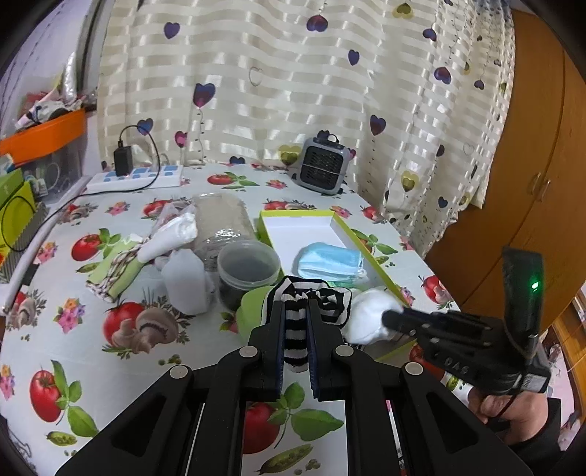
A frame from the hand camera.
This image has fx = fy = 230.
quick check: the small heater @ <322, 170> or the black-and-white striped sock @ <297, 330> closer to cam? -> The black-and-white striped sock.
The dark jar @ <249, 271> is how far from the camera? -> Somewhere near 23.5 cm.
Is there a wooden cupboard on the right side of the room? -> yes, there is
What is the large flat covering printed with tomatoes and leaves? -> a tablecloth
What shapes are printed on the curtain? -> hearts
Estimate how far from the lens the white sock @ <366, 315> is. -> 20.4 cm from the camera.
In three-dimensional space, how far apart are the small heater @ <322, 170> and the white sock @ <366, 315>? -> About 41.8 cm apart.
